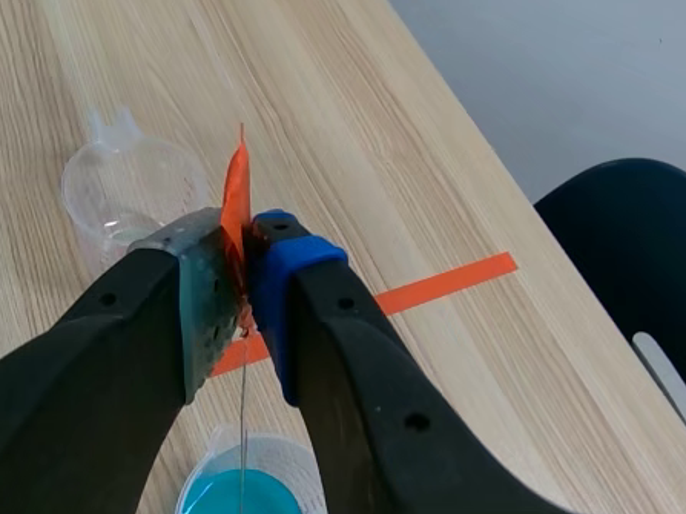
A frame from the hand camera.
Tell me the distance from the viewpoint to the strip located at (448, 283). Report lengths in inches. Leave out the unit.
21.2

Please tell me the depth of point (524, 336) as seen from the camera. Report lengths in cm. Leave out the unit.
53.6

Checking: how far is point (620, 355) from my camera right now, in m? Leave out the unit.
0.560

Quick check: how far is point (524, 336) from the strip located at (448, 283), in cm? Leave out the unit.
7.9

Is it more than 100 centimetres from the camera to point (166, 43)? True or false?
False.

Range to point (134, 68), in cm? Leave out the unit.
54.7

